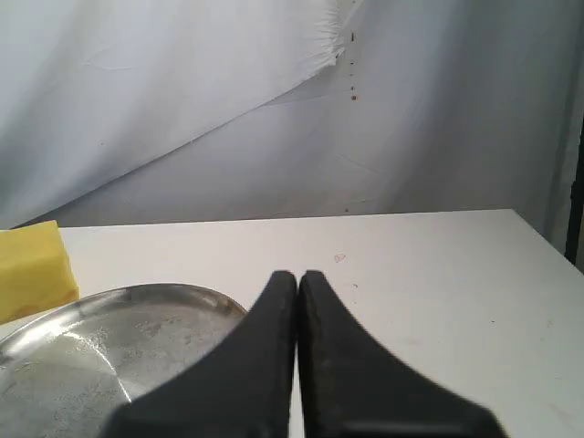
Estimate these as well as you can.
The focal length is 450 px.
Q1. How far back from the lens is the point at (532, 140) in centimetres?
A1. The point at (532, 140) sits about 81.2 centimetres away.

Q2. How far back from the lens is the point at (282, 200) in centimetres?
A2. The point at (282, 200) sits about 86.2 centimetres away.

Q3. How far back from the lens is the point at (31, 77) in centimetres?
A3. The point at (31, 77) sits about 74.6 centimetres away.

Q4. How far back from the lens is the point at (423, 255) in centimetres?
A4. The point at (423, 255) sits about 58.5 centimetres away.

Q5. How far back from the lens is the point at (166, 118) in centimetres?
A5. The point at (166, 118) sits about 78.0 centimetres away.

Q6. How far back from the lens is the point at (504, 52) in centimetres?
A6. The point at (504, 52) sits about 75.0 centimetres away.

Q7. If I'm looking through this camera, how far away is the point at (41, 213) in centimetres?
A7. It's about 85.5 centimetres away.

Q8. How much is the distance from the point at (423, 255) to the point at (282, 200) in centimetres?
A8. Approximately 34.3 centimetres.

